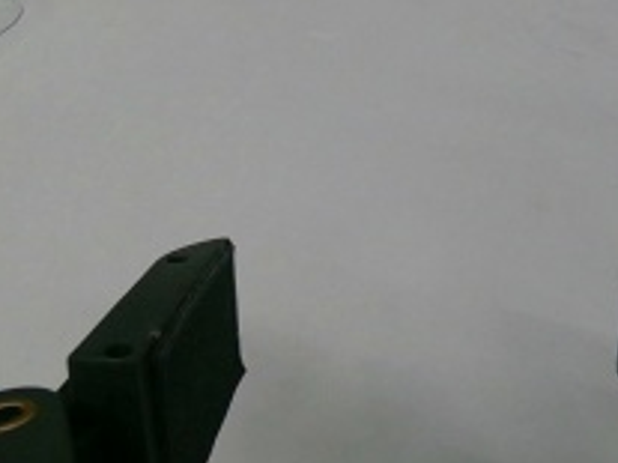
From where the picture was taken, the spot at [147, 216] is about 0.175 metres away.
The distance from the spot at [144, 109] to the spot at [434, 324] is 0.119 metres.
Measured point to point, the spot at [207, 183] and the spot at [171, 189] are 0.010 metres apart.
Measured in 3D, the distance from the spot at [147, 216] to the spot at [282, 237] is 0.037 metres.
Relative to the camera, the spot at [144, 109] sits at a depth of 0.210 metres.
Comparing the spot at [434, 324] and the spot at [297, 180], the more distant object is the spot at [297, 180].
